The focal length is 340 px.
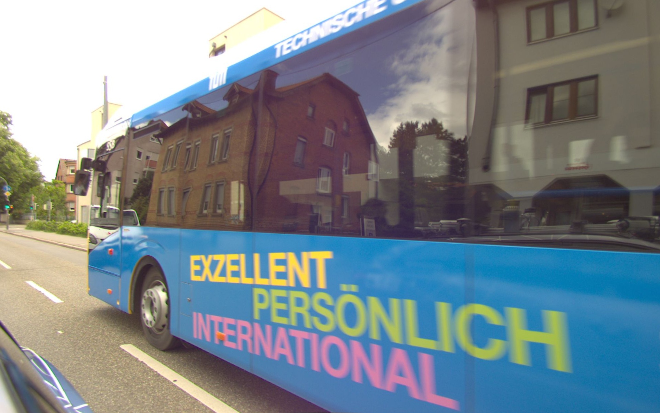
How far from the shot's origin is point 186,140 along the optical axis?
4.04 m

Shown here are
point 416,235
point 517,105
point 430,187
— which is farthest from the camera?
point 416,235

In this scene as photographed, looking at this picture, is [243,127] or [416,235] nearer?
[243,127]

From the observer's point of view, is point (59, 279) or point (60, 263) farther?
point (60, 263)

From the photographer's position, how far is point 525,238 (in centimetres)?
358

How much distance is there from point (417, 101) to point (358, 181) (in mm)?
1104

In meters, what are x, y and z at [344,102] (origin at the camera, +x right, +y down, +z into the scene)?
(0.12, -0.62, 2.15)

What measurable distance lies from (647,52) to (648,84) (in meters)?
1.29

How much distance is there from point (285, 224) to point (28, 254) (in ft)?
50.4

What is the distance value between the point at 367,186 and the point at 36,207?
59.6 m

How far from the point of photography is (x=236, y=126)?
2846 mm

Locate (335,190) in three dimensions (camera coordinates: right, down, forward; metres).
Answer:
(0.07, -0.09, 2.13)

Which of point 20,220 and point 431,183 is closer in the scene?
point 431,183

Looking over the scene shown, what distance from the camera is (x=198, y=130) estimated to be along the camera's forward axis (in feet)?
13.6

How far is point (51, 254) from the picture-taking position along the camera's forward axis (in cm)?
1397

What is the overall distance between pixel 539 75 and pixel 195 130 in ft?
11.4

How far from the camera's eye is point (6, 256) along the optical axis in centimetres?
1311

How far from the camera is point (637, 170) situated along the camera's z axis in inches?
119

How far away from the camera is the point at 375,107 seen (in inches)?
80.1

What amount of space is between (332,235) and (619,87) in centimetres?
306

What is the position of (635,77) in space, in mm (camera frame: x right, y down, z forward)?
(2237, -896, 2473)

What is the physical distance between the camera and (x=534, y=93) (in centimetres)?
324

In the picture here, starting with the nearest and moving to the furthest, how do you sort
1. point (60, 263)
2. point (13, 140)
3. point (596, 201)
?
point (596, 201) < point (60, 263) < point (13, 140)
